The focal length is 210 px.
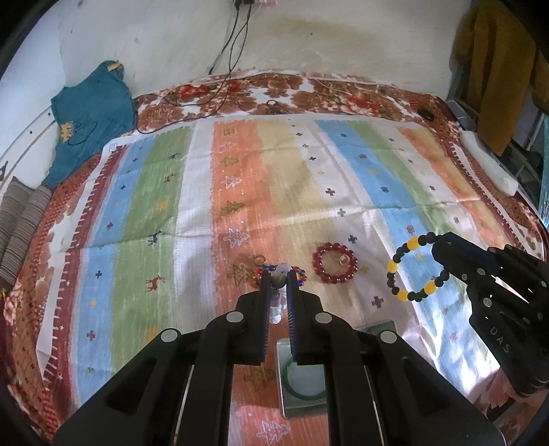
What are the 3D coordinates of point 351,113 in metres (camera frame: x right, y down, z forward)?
(0.276, -0.426, 0.679)

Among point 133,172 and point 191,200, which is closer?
point 191,200

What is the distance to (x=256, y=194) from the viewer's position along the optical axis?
0.399 m

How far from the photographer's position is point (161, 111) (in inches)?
23.89

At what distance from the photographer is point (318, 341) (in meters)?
0.069

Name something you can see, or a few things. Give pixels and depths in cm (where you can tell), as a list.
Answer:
- red bead bracelet (334, 262)
- small metal tray (288, 384): 20.6 cm
- striped bed cover (171, 191): 38.9 cm
- black-and-yellow bracelet (415, 270)

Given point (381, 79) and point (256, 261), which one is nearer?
point (256, 261)

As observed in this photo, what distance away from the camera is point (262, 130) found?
543mm

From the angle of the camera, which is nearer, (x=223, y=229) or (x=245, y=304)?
(x=245, y=304)

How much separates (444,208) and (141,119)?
3.283 ft

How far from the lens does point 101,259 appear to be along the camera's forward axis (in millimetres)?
286

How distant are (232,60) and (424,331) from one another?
1054 millimetres

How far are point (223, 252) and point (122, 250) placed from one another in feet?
0.635

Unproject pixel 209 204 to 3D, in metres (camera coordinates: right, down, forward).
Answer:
(-0.129, -0.041, 0.378)

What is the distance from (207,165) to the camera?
439mm

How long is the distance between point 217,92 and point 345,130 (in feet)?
1.662

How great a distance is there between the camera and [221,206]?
37.6cm

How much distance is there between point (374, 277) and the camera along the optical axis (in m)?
0.303
